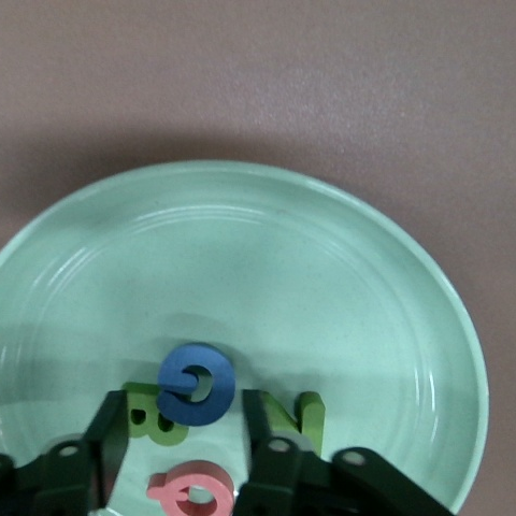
Relative to the gripper, the mint green plate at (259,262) is on the right.
